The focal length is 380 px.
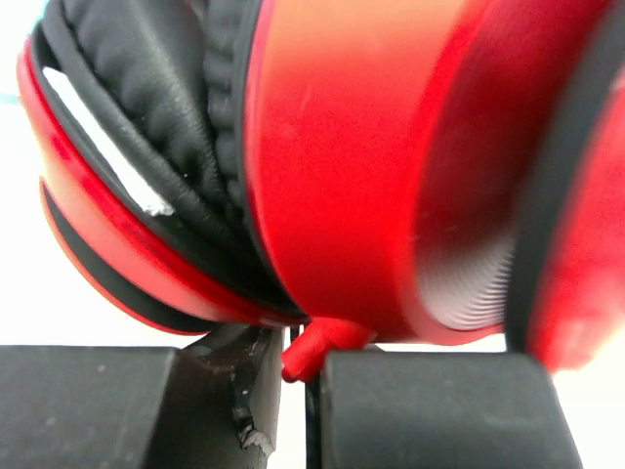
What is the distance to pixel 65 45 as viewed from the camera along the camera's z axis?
72mm

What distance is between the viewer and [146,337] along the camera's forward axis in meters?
0.175

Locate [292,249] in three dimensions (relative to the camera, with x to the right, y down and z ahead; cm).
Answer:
(-0.4, 0.2, 7.0)

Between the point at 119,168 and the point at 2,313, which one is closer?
the point at 119,168

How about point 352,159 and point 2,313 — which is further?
point 2,313

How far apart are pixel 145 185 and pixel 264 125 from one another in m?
0.026

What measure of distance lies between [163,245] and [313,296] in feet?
0.101

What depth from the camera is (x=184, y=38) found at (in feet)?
0.228

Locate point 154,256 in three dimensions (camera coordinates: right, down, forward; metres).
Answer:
(-0.030, 0.003, 0.073)

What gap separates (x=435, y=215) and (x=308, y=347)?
3.6cm

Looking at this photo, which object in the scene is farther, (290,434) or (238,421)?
(290,434)

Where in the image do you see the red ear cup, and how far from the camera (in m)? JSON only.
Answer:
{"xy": [381, 157], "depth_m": 0.060}

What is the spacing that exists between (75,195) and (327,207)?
4.8 cm

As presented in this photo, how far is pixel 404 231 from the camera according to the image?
0.065 m

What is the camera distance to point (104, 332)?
0.574 ft

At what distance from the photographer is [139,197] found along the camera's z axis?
0.232 feet

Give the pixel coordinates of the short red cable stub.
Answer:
(314, 357)

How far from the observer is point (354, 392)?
3.9 cm

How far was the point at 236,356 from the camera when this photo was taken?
2.83 inches
